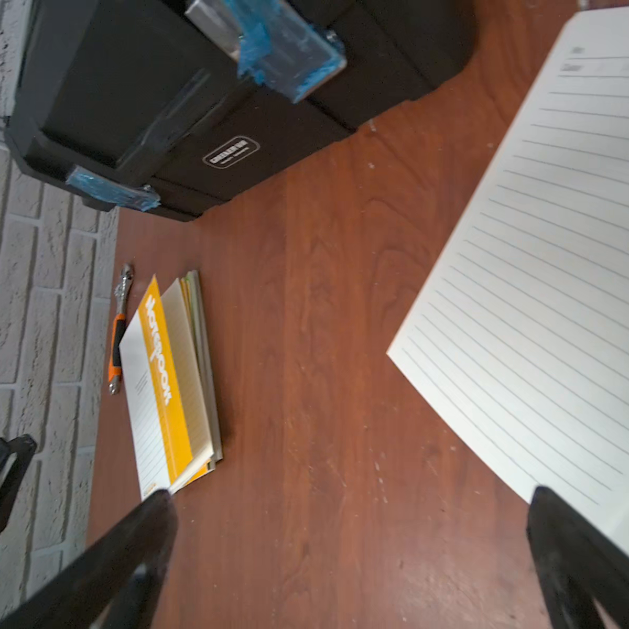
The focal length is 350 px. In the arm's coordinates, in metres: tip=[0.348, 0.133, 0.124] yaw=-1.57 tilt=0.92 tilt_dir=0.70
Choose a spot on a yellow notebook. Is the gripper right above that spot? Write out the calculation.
Yellow notebook: at (167, 391)
Going straight down, the gripper lands at: (498, 451)
Error right in the picture ~ -0.338 m
Error up in the picture ~ 0.020 m
Picture right, in the arm's axes = (cos(yaw), sin(yaw)) = (cos(-1.57), sin(-1.57)) = (0.001, -1.000)
Picture up, in the arm's axes = (-sin(yaw), cos(yaw)) = (1.000, 0.001)
Move = error right * picture right + error up * picture up = -0.338 * (0.001, -1.000) + 0.020 * (1.000, 0.001) = (0.020, 0.338) m
Target = tip + move = (0.348, 0.133) + (0.020, 0.338) = (0.368, 0.471) m
Distance to move = sqrt(0.020**2 + 0.338**2) = 0.339 m
Lined up (within 0.02 m)? 0.339 >= 0.02, so no
